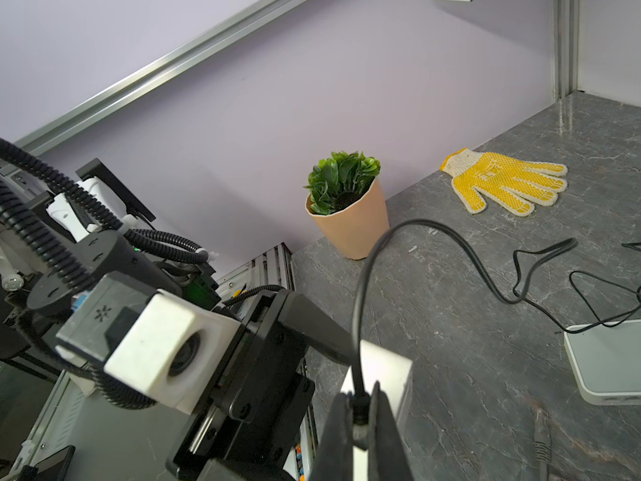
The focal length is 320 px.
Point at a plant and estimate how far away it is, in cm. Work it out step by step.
Location: (341, 178)
Opposite edges: (311, 198), (373, 157)
Apparent size = sqrt((373 - 311)^2 + (198 - 157)^2) = 74 px
Real size: about 12.2 cm
Distance = focal length * real size / apparent size = 320 * 12.2 / 74 = 52.8 cm
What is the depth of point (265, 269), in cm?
68.9
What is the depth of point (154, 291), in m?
0.13
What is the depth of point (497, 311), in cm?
41.3
